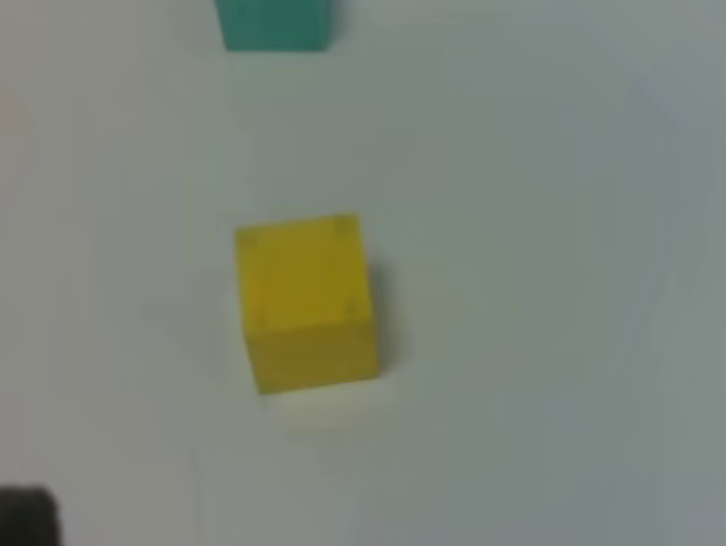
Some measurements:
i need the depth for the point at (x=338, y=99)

Roughly 18.9 in.

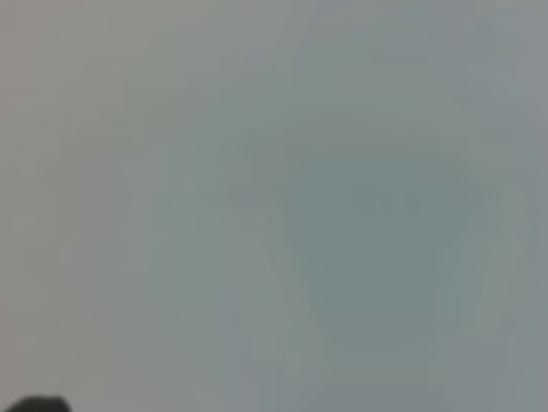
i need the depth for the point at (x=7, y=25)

Roughly 22.6 in.

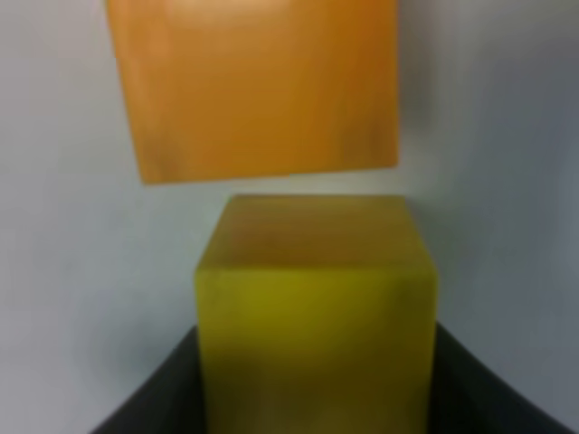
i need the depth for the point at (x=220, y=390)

Roughly 4.2 in.

